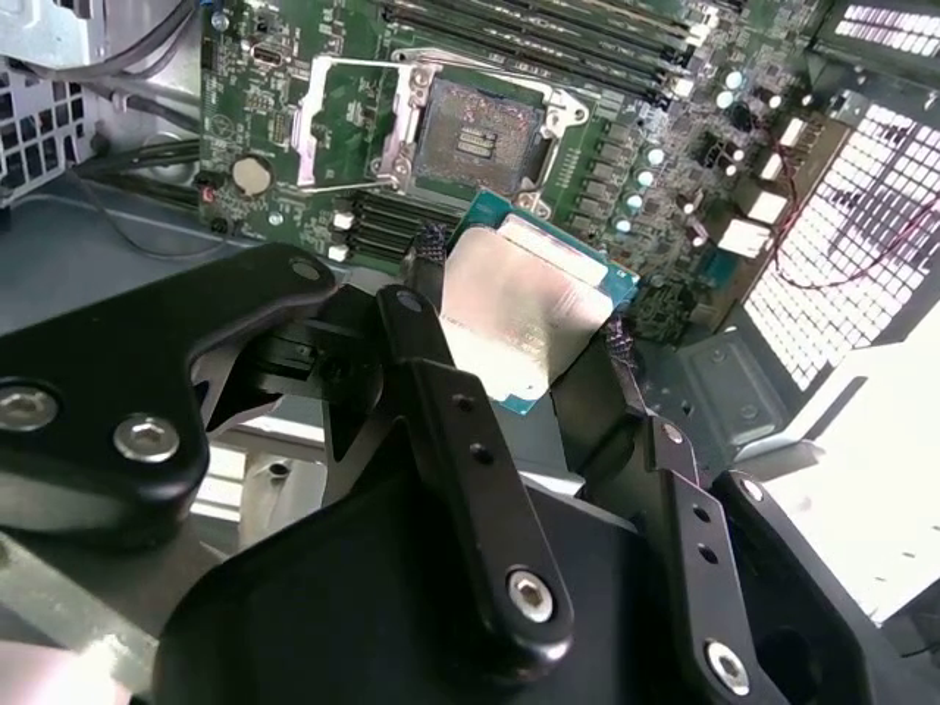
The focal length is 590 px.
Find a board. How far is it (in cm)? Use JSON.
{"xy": [632, 77], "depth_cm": 28.6}
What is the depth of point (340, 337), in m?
0.102
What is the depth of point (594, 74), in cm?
28.7
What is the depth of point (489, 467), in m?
0.077
